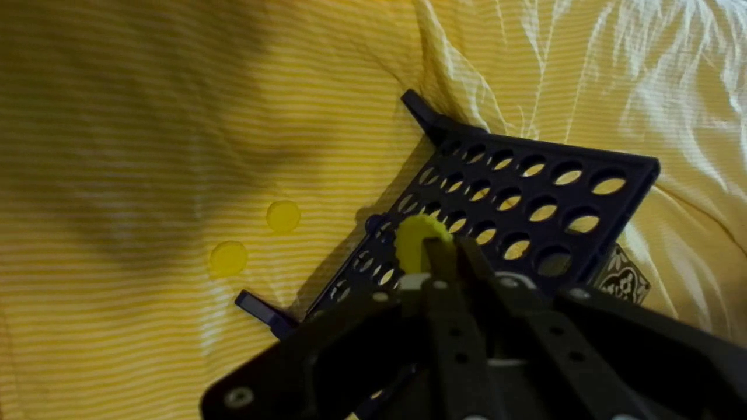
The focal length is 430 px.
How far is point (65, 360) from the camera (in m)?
0.336
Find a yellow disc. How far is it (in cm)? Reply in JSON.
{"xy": [283, 213], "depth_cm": 40.8}
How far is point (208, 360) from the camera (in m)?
0.392
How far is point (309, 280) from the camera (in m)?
0.441
